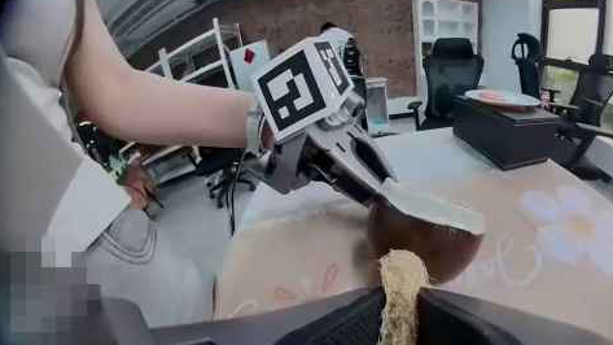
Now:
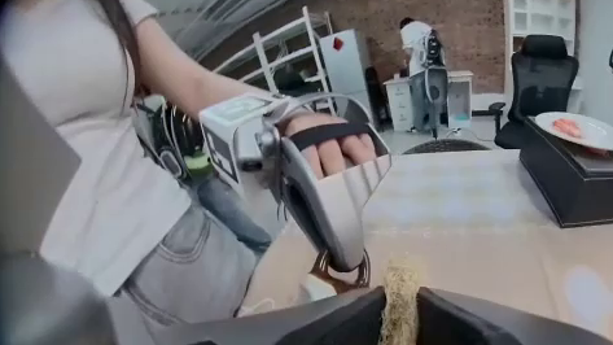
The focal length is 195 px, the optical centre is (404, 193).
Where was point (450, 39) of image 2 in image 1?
[363, 48]
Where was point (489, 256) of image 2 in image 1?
[457, 198]
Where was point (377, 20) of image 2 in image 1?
[290, 30]
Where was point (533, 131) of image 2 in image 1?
[461, 106]
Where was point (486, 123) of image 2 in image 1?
[404, 124]
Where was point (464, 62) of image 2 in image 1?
[377, 69]
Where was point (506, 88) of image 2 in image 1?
[418, 91]
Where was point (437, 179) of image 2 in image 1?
[388, 156]
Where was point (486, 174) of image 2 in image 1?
[429, 146]
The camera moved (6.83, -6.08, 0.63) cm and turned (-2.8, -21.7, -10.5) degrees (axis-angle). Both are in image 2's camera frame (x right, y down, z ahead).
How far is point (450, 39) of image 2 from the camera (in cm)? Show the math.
In image 1: (363, 48)
Lens distortion: too large to triangulate
Estimated depth ≈ 231.3 cm
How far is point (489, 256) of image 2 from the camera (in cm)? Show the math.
In image 1: (457, 198)
Lens distortion: too large to triangulate
Estimated depth ≈ 22.8 cm
